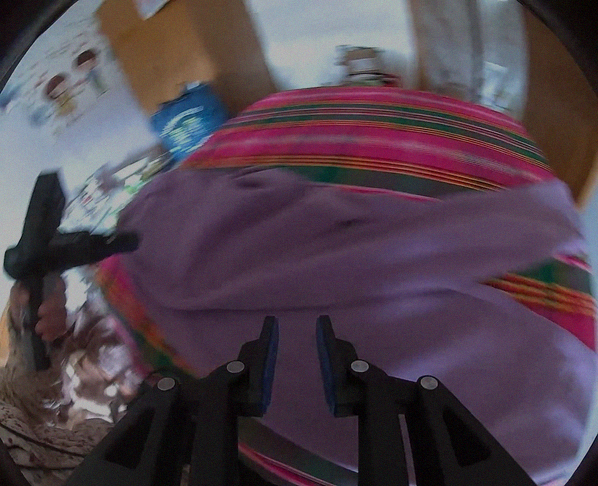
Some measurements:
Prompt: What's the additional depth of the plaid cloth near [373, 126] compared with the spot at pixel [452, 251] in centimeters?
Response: ~16.6 cm.

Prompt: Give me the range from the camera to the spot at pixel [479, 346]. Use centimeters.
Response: ~12.5 cm.

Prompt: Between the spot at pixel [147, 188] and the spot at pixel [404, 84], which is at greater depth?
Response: The spot at pixel [404, 84].

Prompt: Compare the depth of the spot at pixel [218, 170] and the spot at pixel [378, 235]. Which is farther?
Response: The spot at pixel [218, 170].

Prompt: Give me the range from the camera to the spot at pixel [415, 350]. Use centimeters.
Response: ~13.9 cm.

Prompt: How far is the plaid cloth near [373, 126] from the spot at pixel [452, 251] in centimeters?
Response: ~27.9 cm.

